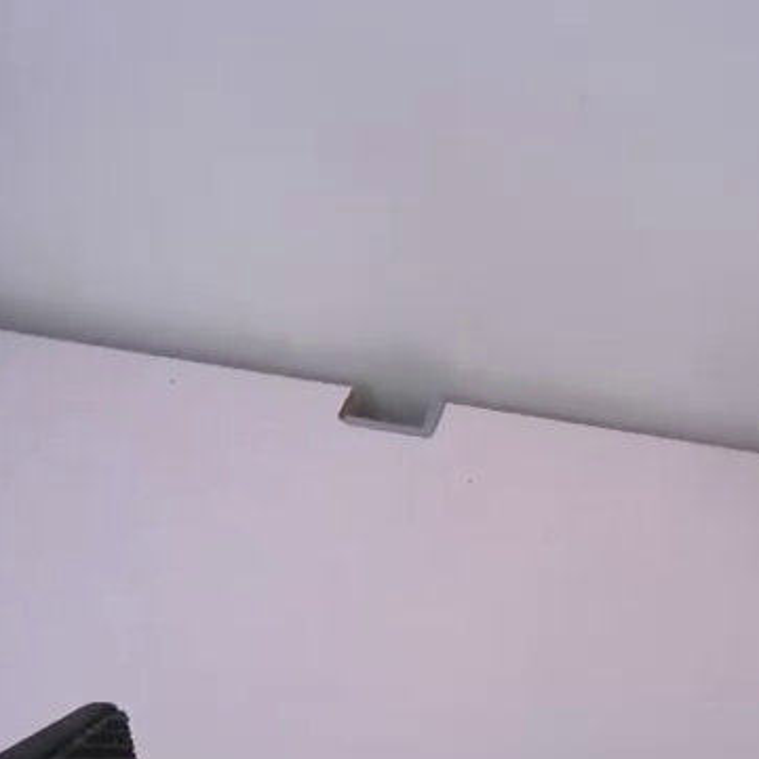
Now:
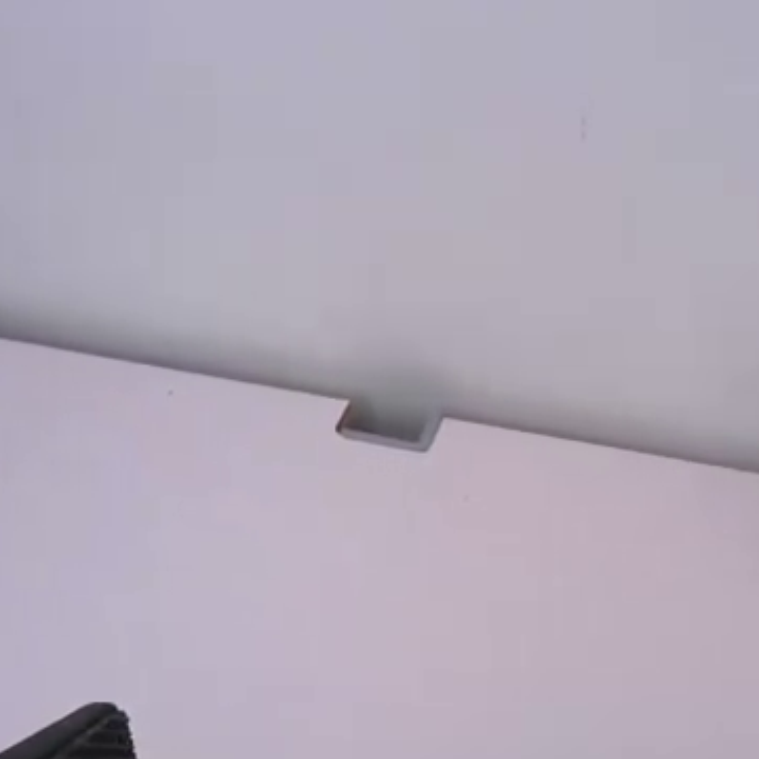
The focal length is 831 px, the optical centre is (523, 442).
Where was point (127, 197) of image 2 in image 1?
[126, 186]
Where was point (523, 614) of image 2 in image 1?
[528, 598]
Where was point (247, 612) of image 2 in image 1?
[254, 599]
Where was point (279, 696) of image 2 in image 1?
[286, 682]
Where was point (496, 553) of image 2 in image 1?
[500, 537]
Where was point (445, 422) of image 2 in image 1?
[448, 407]
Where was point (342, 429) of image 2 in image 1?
[345, 416]
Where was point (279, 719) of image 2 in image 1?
[287, 705]
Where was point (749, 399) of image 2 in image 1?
[752, 380]
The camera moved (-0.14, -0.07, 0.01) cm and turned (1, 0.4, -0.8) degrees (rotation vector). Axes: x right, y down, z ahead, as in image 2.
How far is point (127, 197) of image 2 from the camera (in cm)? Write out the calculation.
Same point in image 1: (126, 186)
Lens distortion: small
Without the rotation = (126, 186) rotated by (-1, -0.4, 0.8) degrees = (124, 195)
Parallax in x = 124 - 127 = -3 px, too small to triangulate
Estimated depth ≈ 50.3 cm
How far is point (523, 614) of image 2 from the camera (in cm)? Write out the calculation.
Same point in image 1: (528, 598)
Lens distortion: small
Without the rotation = (528, 598) rotated by (-1, -0.4, 0.8) degrees = (520, 613)
Parallax in x = 520 - 523 = -3 px, too small to triangulate
Estimated depth ≈ 44.4 cm
